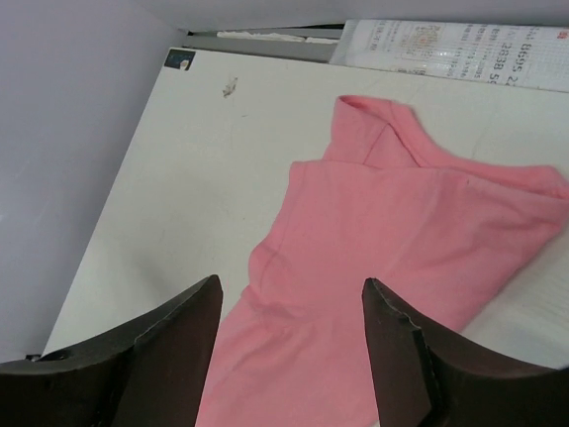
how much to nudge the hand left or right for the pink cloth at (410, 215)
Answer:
8.7 centimetres to the right, roughly.
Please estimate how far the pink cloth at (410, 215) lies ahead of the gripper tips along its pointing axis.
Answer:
It's 13.3 centimetres.
